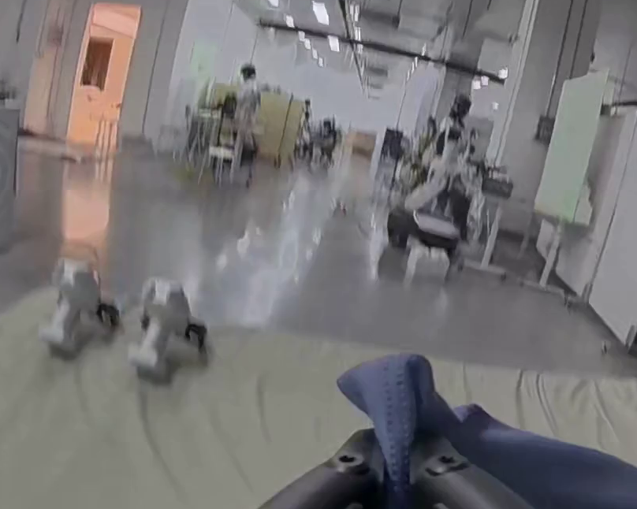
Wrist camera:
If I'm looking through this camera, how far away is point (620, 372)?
229.8 cm
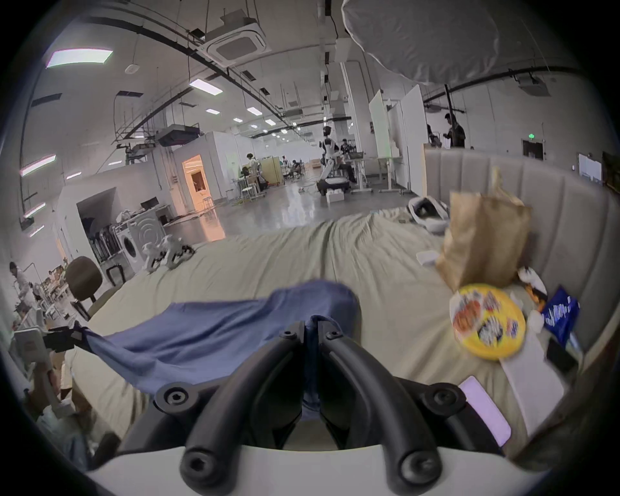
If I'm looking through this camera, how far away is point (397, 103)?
242.7 cm
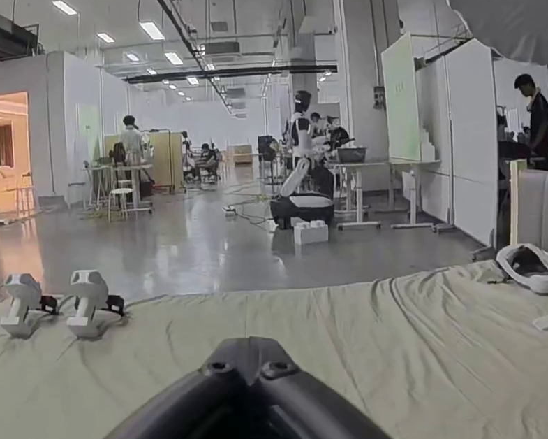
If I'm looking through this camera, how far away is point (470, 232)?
340.2 cm
